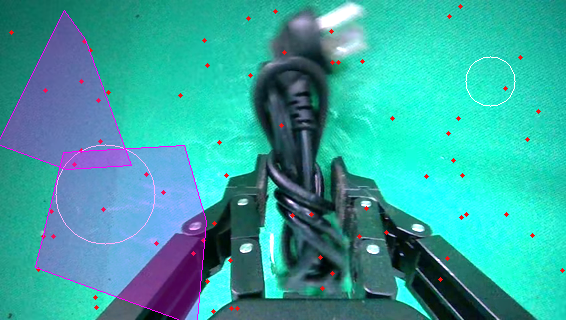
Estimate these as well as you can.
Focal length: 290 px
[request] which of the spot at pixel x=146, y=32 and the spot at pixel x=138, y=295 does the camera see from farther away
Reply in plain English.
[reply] It would be the spot at pixel x=146, y=32.
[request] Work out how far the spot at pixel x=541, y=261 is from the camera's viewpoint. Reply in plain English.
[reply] Roughly 15.9 cm from the viewpoint.
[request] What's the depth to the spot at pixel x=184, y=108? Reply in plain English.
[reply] The spot at pixel x=184, y=108 sits about 16.8 cm away.
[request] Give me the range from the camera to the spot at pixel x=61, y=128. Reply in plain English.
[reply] Approximately 17.8 cm.
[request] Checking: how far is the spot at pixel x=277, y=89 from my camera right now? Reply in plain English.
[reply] Around 14.3 cm.
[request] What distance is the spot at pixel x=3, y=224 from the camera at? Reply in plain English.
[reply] Close to 19.1 cm.
